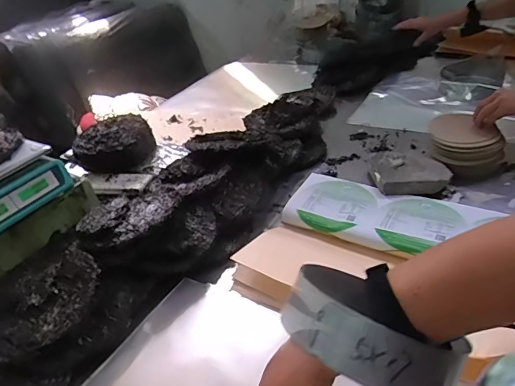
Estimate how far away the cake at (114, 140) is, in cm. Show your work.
Edge pixels: (72, 143), (156, 143)
Physical size ≈ 23.2 cm
Size in pixels = 156 - 72 = 84 px
Focal length ≈ 430 px
Distance = focal length × physical size / size in pixels = 430 × 23.2 / 84 = 118.8 cm
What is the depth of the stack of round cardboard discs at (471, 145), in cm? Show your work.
Edge pixels: (431, 144), (505, 144)
Physical size ≈ 16.3 cm
Size in pixels = 505 - 431 = 74 px
Distance = focal length × physical size / size in pixels = 430 × 16.3 / 74 = 94.7 cm
